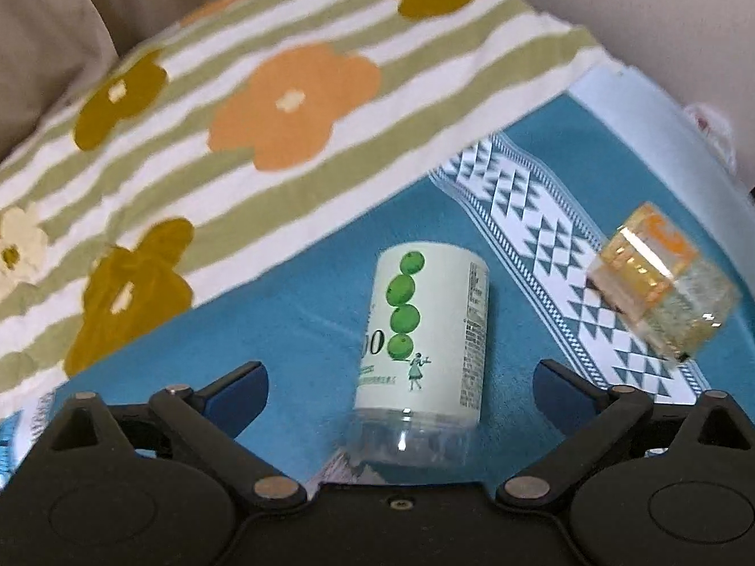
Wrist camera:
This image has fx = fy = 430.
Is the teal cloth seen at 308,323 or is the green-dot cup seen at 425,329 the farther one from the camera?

the teal cloth

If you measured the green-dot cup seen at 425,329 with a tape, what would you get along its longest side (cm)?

10.5 cm

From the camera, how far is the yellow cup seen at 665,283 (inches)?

7.4 in

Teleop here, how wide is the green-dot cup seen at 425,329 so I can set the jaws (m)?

0.057 m

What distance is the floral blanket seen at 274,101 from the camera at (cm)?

63.1 cm

